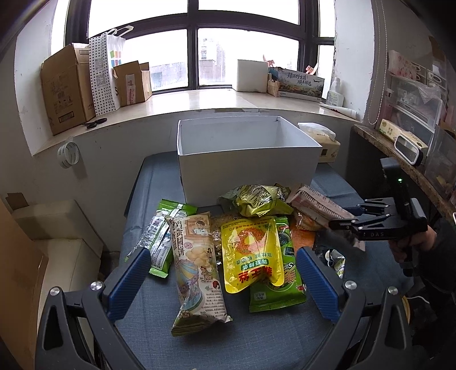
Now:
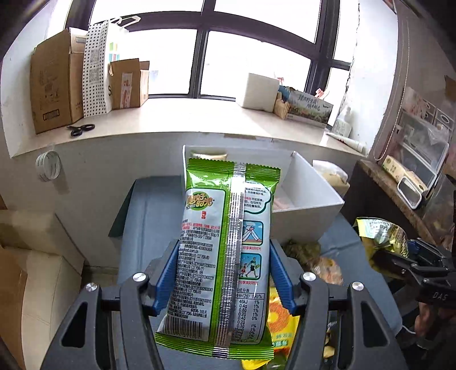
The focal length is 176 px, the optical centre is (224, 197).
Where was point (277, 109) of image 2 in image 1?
[270, 89]
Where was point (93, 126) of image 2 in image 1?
[105, 119]
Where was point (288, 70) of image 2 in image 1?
[278, 53]
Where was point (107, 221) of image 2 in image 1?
[123, 201]
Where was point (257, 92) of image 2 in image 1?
[248, 76]
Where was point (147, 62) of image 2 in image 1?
[147, 63]
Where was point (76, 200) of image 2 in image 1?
[94, 184]
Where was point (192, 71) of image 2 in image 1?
[189, 66]
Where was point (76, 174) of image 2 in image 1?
[93, 159]
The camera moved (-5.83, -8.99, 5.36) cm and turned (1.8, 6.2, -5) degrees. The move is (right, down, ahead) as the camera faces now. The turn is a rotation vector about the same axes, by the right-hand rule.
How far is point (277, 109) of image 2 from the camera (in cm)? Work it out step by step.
Match in image 1: (270, 89)
Lens distortion: too large to triangulate
Estimated depth ≈ 73.0 cm
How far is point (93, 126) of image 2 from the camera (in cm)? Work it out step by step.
Match in image 1: (105, 119)
Lens distortion: too large to triangulate
Estimated depth ≈ 37.5 cm
